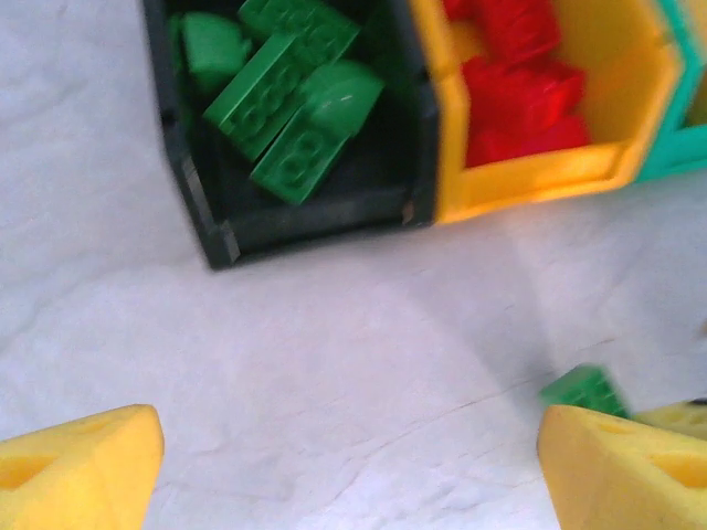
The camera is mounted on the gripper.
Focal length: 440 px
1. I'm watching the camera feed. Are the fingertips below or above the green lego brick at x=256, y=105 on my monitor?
Below
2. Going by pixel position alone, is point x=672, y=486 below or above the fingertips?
Below
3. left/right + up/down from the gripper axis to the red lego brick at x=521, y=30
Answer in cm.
Right by 10 cm / up by 9 cm
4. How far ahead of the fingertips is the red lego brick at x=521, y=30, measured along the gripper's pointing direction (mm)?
220 mm
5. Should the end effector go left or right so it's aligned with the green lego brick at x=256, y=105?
Left
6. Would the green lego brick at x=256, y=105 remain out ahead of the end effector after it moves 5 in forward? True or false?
True
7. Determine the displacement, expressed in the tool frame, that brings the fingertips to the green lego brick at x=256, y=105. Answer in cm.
Left by 5 cm / up by 5 cm / forward by 18 cm
